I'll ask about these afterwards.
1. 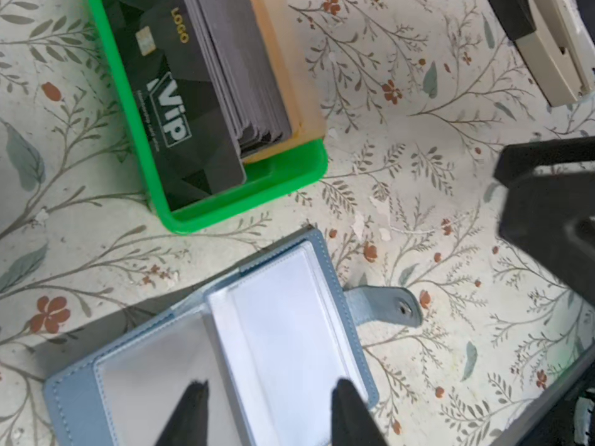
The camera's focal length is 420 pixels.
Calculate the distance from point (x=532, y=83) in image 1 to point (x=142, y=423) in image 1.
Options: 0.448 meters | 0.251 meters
0.448 meters

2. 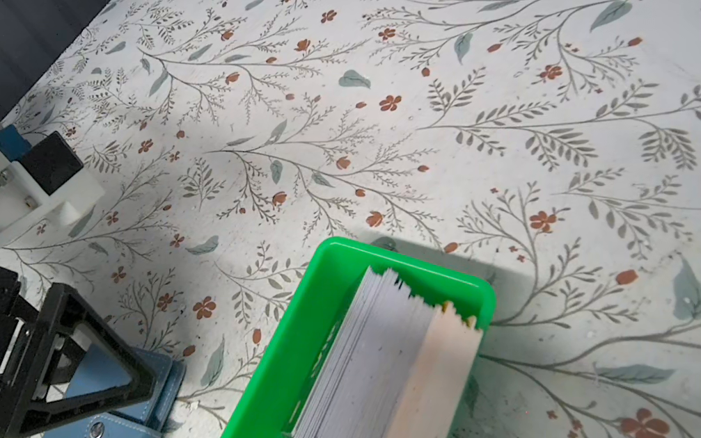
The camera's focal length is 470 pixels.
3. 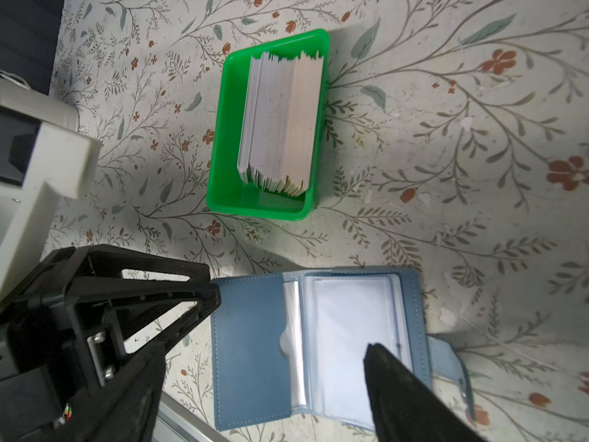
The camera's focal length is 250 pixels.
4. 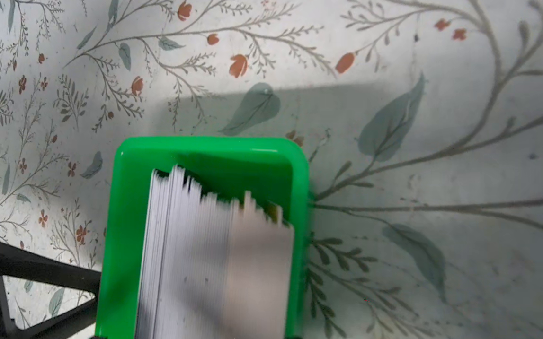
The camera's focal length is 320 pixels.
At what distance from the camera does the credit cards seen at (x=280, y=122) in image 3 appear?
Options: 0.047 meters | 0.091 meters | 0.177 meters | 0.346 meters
0.177 meters

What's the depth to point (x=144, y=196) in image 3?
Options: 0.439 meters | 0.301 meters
0.301 meters

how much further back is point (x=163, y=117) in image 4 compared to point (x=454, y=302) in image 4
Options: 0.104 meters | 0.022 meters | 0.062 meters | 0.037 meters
0.062 meters

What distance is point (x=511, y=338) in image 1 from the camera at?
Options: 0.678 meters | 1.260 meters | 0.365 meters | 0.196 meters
0.365 meters

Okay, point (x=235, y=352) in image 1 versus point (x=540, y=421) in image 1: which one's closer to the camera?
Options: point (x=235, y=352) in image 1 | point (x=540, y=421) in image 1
point (x=235, y=352) in image 1

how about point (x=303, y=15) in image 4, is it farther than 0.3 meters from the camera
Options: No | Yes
No

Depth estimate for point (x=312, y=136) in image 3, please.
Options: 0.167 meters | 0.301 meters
0.167 meters

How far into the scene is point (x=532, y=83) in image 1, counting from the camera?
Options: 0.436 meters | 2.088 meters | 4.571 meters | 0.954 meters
0.436 meters

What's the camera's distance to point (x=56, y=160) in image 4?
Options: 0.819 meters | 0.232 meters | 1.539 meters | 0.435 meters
0.232 meters

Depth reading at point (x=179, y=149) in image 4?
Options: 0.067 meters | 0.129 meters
0.129 meters

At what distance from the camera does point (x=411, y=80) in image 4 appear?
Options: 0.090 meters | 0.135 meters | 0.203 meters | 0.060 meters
0.135 meters

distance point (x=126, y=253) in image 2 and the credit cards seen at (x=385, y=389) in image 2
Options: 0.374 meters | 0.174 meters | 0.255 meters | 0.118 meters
0.255 meters

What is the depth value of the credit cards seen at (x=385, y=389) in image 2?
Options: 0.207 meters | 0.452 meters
0.207 meters

